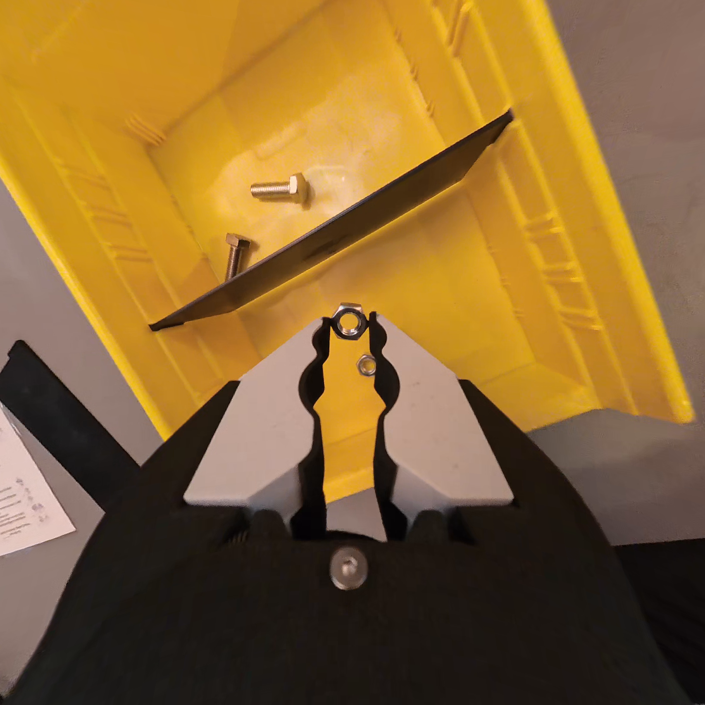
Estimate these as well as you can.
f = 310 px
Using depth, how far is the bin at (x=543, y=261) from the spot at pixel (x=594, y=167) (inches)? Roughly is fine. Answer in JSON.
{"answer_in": 2}
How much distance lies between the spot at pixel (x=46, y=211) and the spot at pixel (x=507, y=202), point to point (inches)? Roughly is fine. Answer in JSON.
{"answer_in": 9}
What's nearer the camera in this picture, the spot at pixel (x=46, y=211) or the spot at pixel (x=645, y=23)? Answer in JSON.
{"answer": "spot at pixel (x=46, y=211)"}
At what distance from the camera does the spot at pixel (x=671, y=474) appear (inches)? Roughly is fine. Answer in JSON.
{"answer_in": 9}
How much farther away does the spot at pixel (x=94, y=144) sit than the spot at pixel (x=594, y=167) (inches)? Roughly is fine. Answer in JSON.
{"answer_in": 3}
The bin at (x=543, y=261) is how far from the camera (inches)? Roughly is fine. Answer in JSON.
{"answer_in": 6}
